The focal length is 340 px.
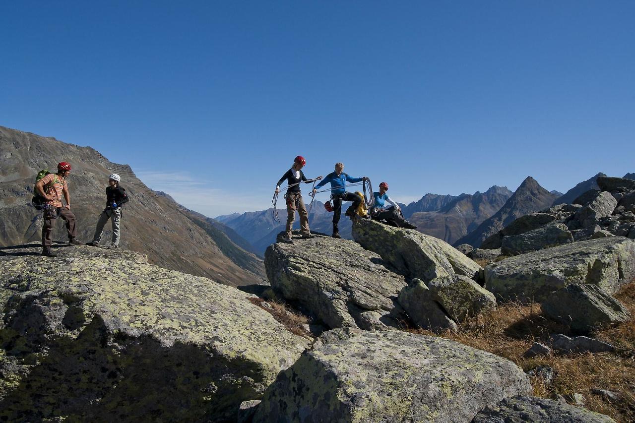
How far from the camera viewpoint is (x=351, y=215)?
20.2 m

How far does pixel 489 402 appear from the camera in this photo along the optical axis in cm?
536

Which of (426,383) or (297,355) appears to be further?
(297,355)

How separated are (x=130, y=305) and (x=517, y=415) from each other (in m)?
7.04

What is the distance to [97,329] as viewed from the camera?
6.29 m

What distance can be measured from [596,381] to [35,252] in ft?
51.0

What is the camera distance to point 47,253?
11094 millimetres

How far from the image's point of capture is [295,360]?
821 cm

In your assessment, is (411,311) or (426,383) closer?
(426,383)

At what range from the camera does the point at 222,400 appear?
276 inches

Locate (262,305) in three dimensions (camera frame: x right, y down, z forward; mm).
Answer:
(-2014, 3432, 12383)

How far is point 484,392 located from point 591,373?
2.98 metres

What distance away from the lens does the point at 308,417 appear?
518cm

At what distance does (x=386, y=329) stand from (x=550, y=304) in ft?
16.6

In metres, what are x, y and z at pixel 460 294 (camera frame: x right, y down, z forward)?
(4.78, 2.79, 11.40)

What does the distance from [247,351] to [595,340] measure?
7613mm

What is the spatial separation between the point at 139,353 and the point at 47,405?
186 cm

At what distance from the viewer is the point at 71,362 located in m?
6.26

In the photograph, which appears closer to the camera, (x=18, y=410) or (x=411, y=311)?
(x=18, y=410)

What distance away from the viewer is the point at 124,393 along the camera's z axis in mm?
6535

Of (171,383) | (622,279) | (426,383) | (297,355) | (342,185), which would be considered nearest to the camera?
(426,383)

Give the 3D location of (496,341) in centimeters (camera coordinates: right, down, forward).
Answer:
(481, 350, 912)

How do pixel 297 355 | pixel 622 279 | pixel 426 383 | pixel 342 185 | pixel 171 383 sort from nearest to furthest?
pixel 426 383 → pixel 171 383 → pixel 297 355 → pixel 622 279 → pixel 342 185
